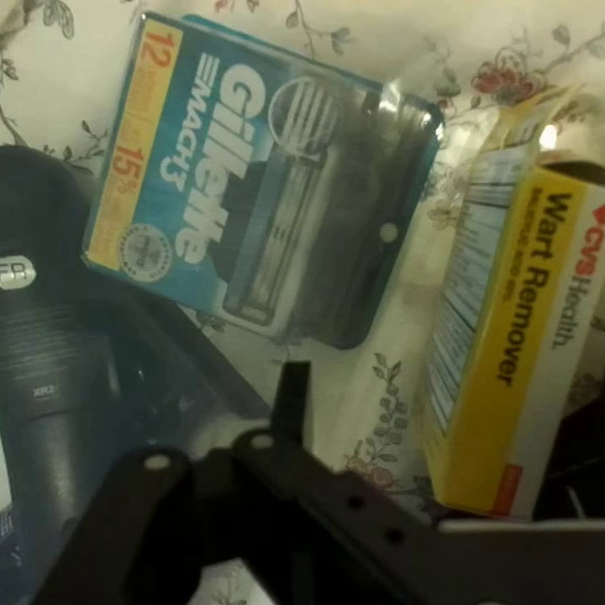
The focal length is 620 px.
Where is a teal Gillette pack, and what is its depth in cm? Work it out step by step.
Location: (271, 154)
Edges: (113, 136), (403, 237)
Size in pixels = sqrt((403 - 113)^2 + (237 - 136)^2) = 307 px
Real size ≈ 11.1 cm
Depth = focal length * real size / size in pixels = 620 * 11.1 / 307 = 22.4 cm
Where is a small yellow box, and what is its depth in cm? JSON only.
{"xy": [544, 200], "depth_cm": 14.8}
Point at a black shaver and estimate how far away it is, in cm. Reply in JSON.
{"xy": [111, 376], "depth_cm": 24.7}
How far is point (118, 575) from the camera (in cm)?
8.4
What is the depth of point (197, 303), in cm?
22.1
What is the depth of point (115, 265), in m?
0.223
